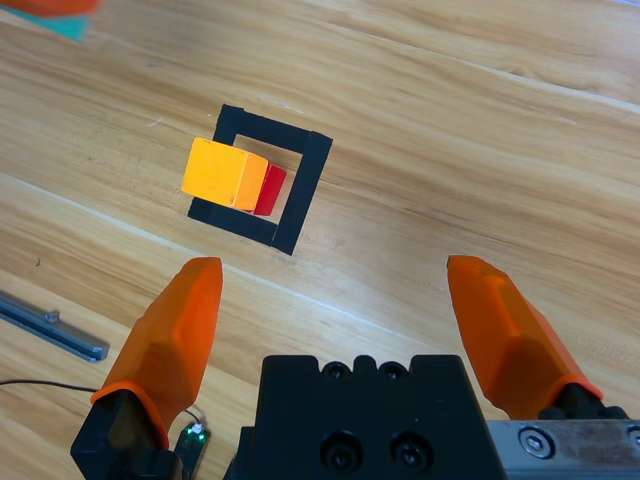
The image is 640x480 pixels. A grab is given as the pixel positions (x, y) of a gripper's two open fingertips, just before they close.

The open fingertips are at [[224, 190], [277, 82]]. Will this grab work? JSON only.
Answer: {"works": false, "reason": "finger_hits_object"}

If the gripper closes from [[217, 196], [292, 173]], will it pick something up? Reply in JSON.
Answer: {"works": false, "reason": "finger_hits_object"}

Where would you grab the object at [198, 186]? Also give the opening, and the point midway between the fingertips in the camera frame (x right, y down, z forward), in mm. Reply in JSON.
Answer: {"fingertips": [[207, 229], [261, 125]], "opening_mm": 86, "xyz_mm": [-63, -51, 286]}

